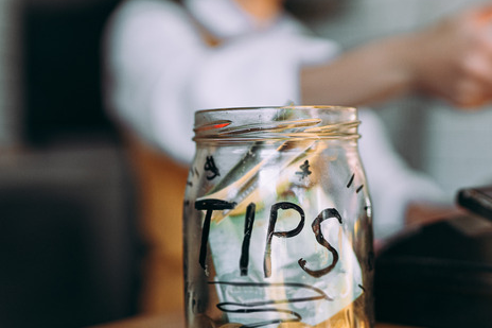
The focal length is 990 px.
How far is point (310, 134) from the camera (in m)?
0.511
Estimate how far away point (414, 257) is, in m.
0.616
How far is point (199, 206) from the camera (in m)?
0.517
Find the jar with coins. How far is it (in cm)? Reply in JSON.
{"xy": [277, 244], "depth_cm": 50.1}
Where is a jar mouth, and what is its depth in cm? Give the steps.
Pixel: (275, 124)
Edge pixels: (194, 126), (359, 122)
Size in the image = √((359 − 194)² + (126 − 122)²) = 165 px
Physical size ≈ 8.5 cm
Depth = focal length × physical size ÷ size in the image = 990 × 8.5 ÷ 165 = 51.0 cm
